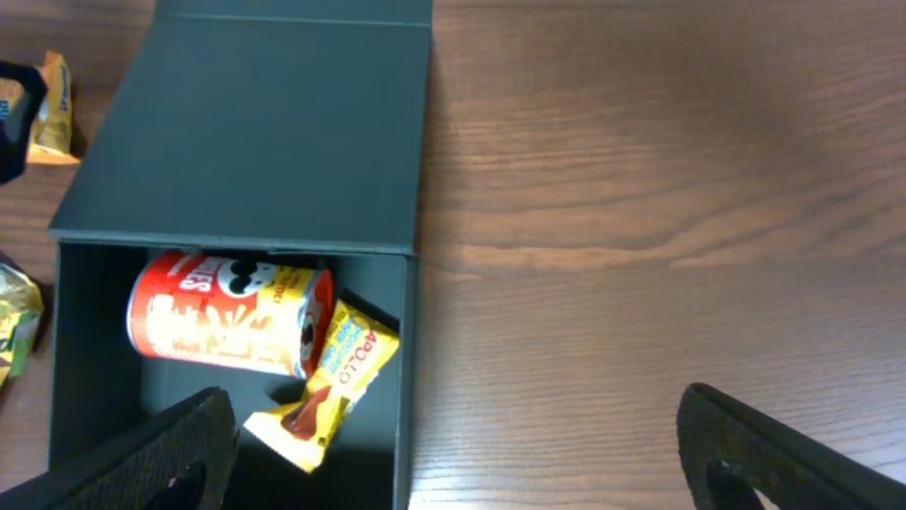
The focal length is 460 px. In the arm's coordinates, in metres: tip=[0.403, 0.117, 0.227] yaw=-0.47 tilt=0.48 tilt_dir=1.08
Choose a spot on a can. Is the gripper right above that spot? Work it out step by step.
Can: pixel (228, 312)
Going straight down, the gripper lands at: (448, 317)
Offset right in the image ≈ -0.125 m
Offset up in the image ≈ 0.008 m
Image right, in the arm's axes = (cos(yaw), sin(yaw)) = (cos(-0.47), sin(-0.47)) = (0.892, -0.453)
Image up, in the arm's axes = (-sin(yaw), cos(yaw)) = (0.453, 0.892)
Move = offset right * image right + offset up * image up = -0.125 * (0.892, -0.453) + 0.008 * (0.453, 0.892) = (-0.108, 0.064) m
New position = tip + move = (0.403, 0.117) + (-0.108, 0.064) = (0.295, 0.181) m
Distance to move = sqrt((-0.108)^2 + 0.064^2) = 0.126 m
Lined up (within 0.02 m)? 0.126 >= 0.02, so no
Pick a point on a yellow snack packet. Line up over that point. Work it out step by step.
Yellow snack packet: pixel (293, 427)
Going straight down, the gripper lands at: (448, 317)
Offset right in the image ≈ -0.102 m
Offset up in the image ≈ -0.070 m
Image right, in the arm's axes = (cos(yaw), sin(yaw)) = (cos(-0.47), sin(-0.47)) = (0.892, -0.453)
Image up, in the arm's axes = (-sin(yaw), cos(yaw)) = (0.453, 0.892)
Move = offset right * image right + offset up * image up = -0.102 * (0.892, -0.453) + (-0.070) * (0.453, 0.892) = (-0.123, -0.016) m
New position = tip + move = (0.403, 0.117) + (-0.123, -0.016) = (0.280, 0.101) m
Distance to move = sqrt((-0.123)^2 + (-0.016)^2) = 0.124 m
Already lined up (within 0.02 m)? 0.124 >= 0.02, so no
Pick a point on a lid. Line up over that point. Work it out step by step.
Lid: pixel (256, 148)
Going straight down, the gripper lands at: (448, 317)
Offset right in the image ≈ -0.117 m
Offset up in the image ≈ 0.107 m
Image right, in the arm's axes = (cos(yaw), sin(yaw)) = (cos(-0.47), sin(-0.47)) = (0.892, -0.453)
Image up, in the arm's axes = (-sin(yaw), cos(yaw)) = (0.453, 0.892)
Move = offset right * image right + offset up * image up = -0.117 * (0.892, -0.453) + 0.107 * (0.453, 0.892) = (-0.056, 0.148) m
New position = tip + move = (0.403, 0.117) + (-0.056, 0.148) = (0.347, 0.265) m
Distance to move = sqrt((-0.056)^2 + 0.148^2) = 0.158 m
Already lined up (within 0.02 m)? 0.158 >= 0.02, so no
